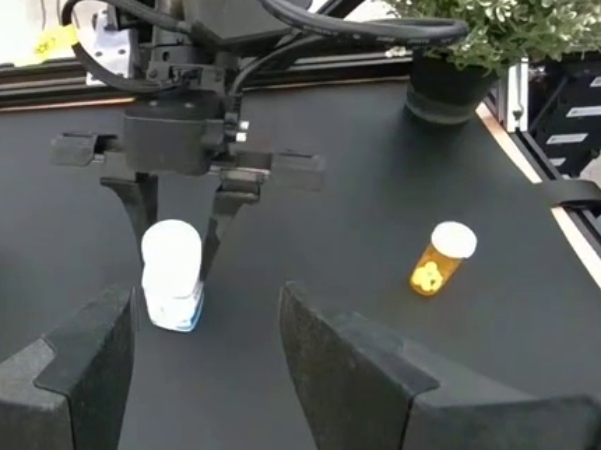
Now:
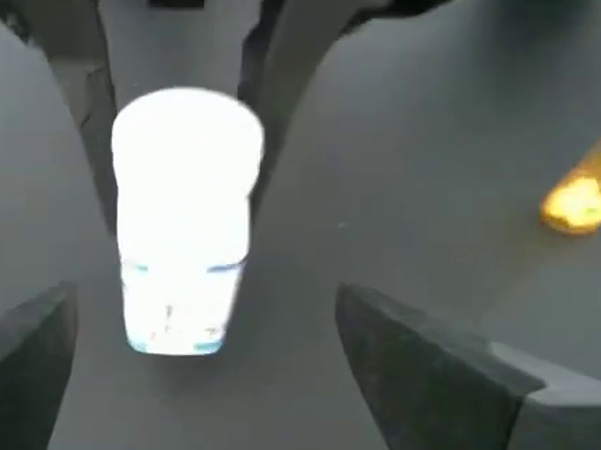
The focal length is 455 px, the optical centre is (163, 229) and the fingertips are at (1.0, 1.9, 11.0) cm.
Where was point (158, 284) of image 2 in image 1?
[168, 315]
